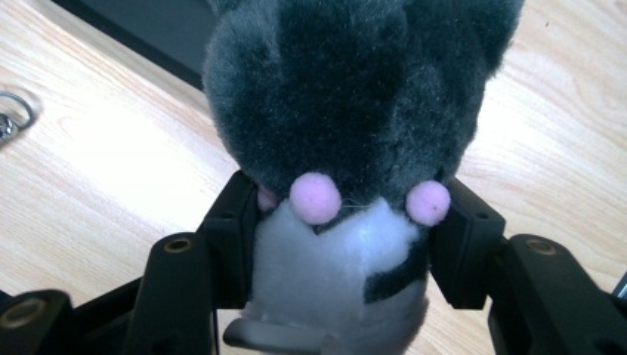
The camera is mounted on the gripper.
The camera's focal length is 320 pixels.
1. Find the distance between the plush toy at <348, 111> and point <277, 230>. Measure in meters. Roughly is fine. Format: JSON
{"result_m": 0.03}
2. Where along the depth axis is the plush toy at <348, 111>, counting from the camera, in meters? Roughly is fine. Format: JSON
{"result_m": 0.07}
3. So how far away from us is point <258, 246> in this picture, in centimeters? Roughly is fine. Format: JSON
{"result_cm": 8}
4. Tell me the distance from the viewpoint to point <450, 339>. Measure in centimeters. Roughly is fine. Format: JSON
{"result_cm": 25}
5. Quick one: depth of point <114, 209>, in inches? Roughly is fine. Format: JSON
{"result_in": 10}
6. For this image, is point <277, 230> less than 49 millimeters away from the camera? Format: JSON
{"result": false}
